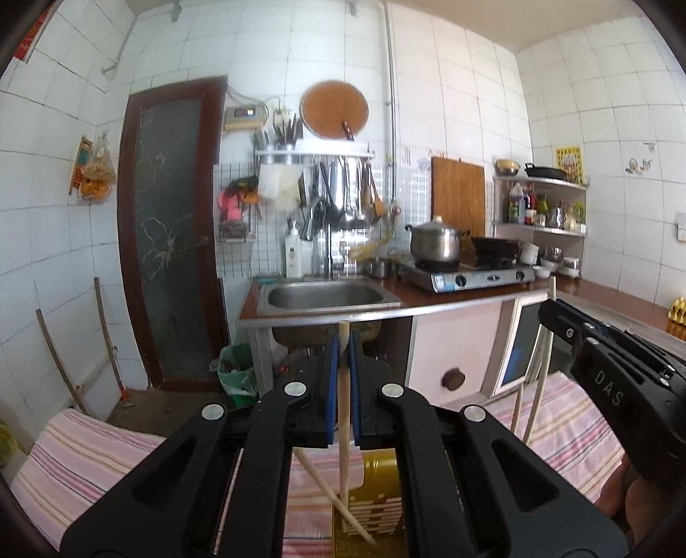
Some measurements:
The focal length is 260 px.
**What depth would a depth sensor at the camera report for the point at (512, 235)?**
166cm

**Say how far the point at (512, 235) is from the point at (557, 219).**
40cm

**Report the depth value at the point at (557, 219).**
130cm

**So which is further, the point at (472, 228) or the point at (274, 149)?**
the point at (472, 228)

**The point at (481, 88) or the point at (459, 440), which one's closer?**
the point at (459, 440)

